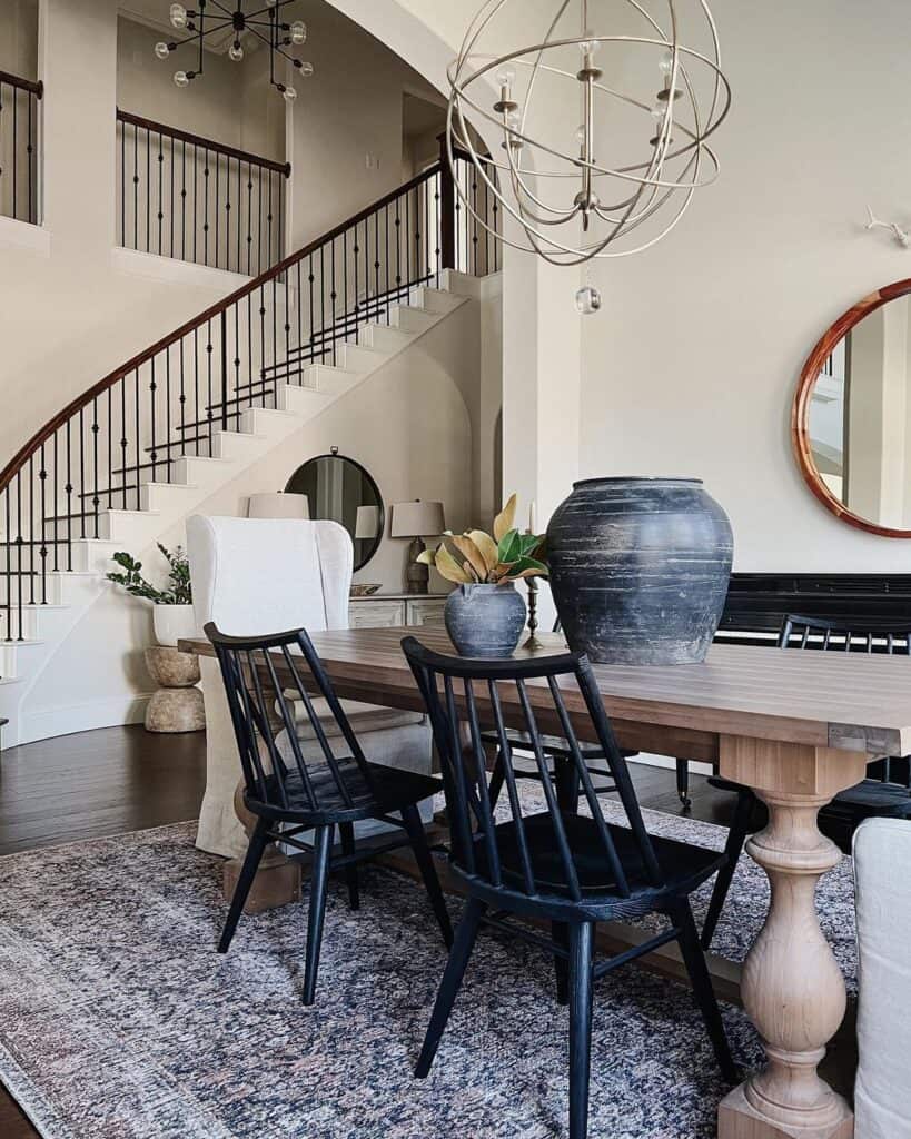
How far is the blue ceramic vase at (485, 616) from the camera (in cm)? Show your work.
Edges: (444, 620), (526, 620)
Physical size ≈ 18.9 cm
Apparent size = 526 - 444 = 82 px
Focal length ≈ 940 px
Distance = focal length * physical size / apparent size = 940 * 18.9 / 82 = 216.7 cm
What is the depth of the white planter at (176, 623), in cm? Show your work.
Edges: (152, 625), (196, 625)
Physical size ≈ 26.5 cm
Apparent size = 196 - 152 = 44 px
Distance = focal length * physical size / apparent size = 940 * 26.5 / 44 = 566.1 cm
